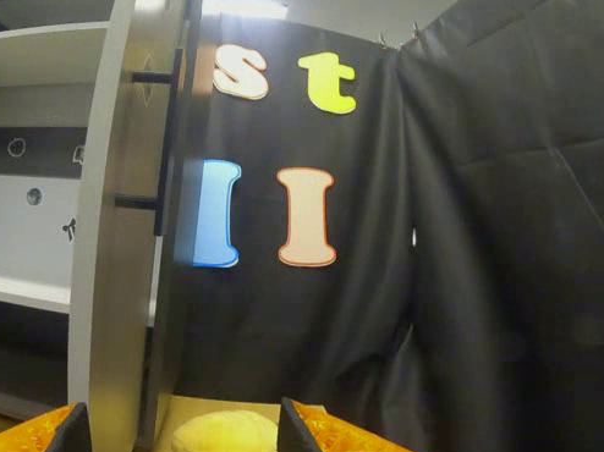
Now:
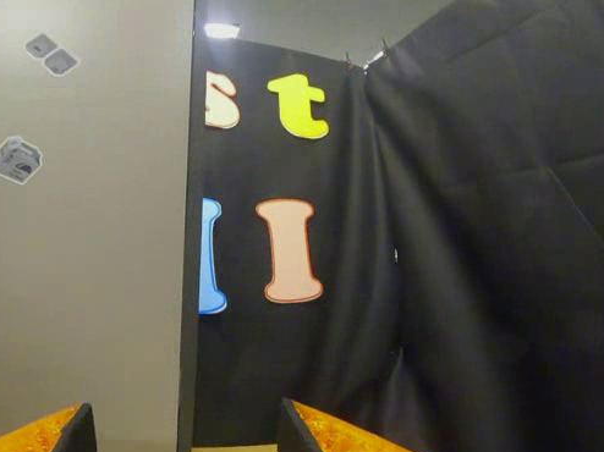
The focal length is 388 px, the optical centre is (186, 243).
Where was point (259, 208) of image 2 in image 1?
[280, 174]
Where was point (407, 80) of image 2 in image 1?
[434, 61]
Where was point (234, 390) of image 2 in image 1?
[239, 344]
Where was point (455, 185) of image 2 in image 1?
[470, 163]
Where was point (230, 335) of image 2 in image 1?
[240, 290]
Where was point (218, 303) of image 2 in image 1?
[229, 258]
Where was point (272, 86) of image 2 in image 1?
[302, 62]
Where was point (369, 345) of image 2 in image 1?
[379, 316]
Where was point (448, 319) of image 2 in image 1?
[454, 296]
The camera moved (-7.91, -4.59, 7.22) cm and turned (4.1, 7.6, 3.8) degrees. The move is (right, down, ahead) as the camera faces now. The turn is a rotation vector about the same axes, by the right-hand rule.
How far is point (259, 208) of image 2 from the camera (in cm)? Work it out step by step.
Match in image 1: (280, 174)
Lens distortion: too large to triangulate
Depth by eye: about 95.1 cm
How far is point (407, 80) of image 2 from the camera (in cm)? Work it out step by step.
Match in image 1: (434, 61)
Lens distortion: too large to triangulate
Depth by eye: about 89.5 cm
